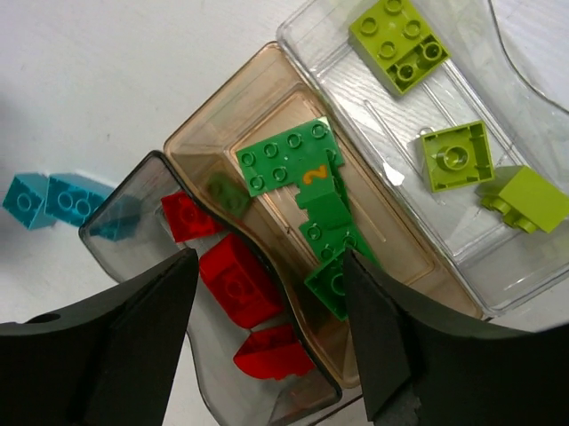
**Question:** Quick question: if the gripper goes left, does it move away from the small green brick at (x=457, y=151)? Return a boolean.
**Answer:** True

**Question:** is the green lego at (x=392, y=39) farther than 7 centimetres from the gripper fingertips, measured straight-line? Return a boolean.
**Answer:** True

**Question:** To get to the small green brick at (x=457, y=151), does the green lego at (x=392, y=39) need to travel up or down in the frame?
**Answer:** down

